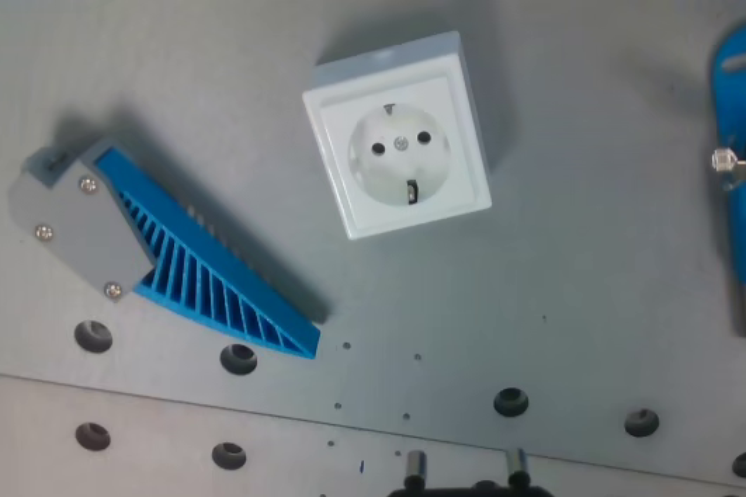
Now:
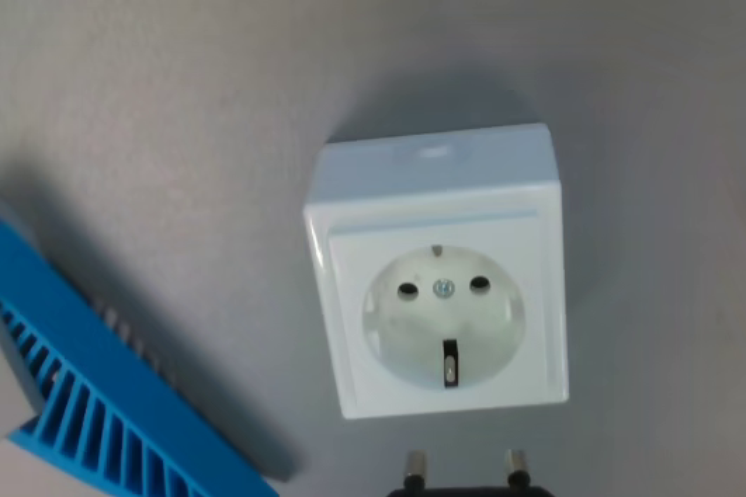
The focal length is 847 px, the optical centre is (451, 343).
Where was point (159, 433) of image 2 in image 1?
[232, 277]
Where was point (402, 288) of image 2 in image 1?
[374, 147]
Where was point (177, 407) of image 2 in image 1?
[242, 267]
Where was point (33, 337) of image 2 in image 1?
[145, 216]
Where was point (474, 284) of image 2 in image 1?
[420, 138]
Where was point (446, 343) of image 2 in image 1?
[408, 182]
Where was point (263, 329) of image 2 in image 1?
[292, 206]
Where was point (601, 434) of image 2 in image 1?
[538, 255]
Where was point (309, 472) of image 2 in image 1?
[339, 314]
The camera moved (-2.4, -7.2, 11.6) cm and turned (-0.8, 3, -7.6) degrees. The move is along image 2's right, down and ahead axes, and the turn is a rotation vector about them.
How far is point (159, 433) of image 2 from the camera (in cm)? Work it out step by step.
Same point in image 1: (232, 277)
Lens distortion: small
With the camera's turn undone = (232, 277) rotated by (0.8, -3, 7.6) degrees = (195, 232)
Parallax in y = 232 − 433 = -201 px
Pixels from centre = 232 − 343 = -111 px
Depth = (focal length × move down − pixels from centre × move ahead) ÷ parallax = (847 × (-7.2) − (-111) × 11.6) ÷ (-201) = (-6098.4 − (-1287.6)) ÷ (-201) = -4810.8 ÷ (-201) = 23.9 cm
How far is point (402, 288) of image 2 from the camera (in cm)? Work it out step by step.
Same point in image 1: (374, 147)
Lens distortion: small
With the camera's turn undone = (374, 147) rotated by (0.8, -3, 7.6) degrees = (357, 122)
Parallax in y = 122 − 288 = -166 px
Pixels from centre = 122 − 343 = -221 px
Depth = (focal length × move down − pixels from centre × move ahead) ÷ parallax = (847 × (-7.2) − (-221) × 11.6) ÷ (-166) = (-6098.4 − (-2563.6)) ÷ (-166) = -3534.8 ÷ (-166) = 21.3 cm
